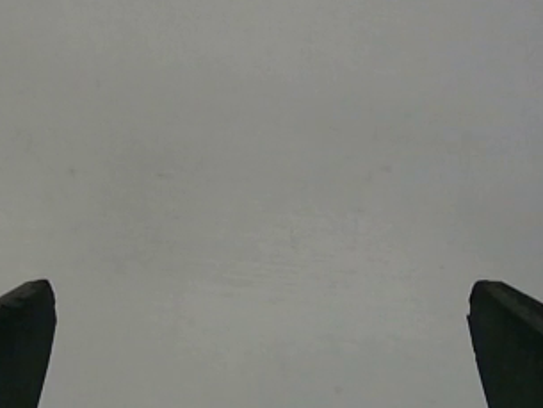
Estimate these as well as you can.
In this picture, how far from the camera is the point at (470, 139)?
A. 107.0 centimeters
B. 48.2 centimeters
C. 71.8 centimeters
B
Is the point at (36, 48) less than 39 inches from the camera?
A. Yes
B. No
A
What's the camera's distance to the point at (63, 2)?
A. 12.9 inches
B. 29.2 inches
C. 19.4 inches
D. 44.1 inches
C
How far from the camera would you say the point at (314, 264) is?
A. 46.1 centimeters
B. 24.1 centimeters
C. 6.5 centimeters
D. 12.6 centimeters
A
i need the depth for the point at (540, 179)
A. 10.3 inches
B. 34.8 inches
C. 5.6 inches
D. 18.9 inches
D
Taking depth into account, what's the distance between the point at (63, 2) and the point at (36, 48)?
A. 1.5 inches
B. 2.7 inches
A
